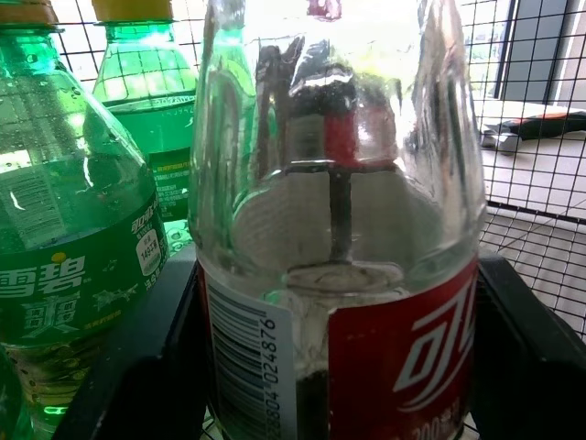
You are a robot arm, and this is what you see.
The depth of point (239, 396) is 2.5in.
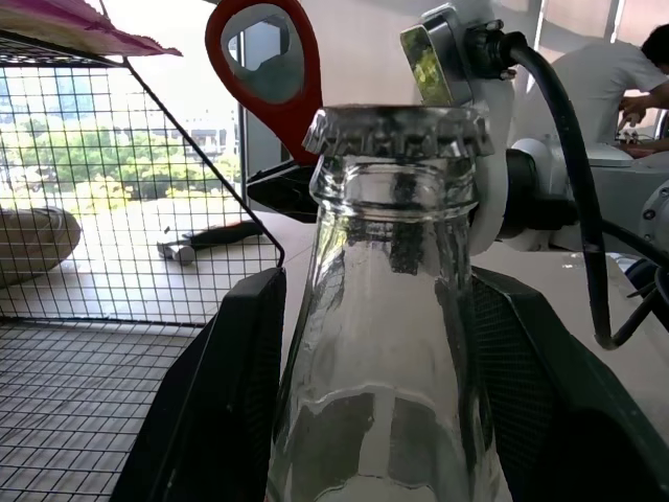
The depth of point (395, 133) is 2.9in.
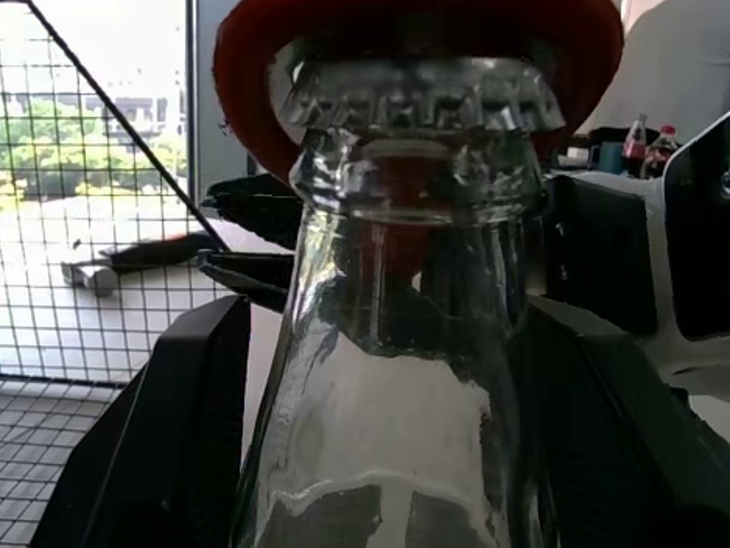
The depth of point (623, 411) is 2.7in.
